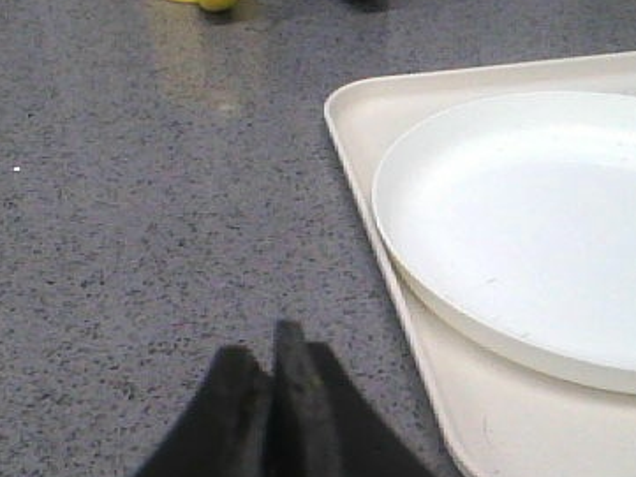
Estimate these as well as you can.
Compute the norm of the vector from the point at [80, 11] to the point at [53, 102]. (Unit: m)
around 0.130 m
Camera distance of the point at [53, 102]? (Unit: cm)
around 46.3 cm
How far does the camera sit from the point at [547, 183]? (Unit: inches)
around 15.4 in
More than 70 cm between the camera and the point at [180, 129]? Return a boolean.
false
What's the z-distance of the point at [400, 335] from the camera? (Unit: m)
around 0.319 m
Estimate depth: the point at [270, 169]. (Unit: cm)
around 40.8 cm
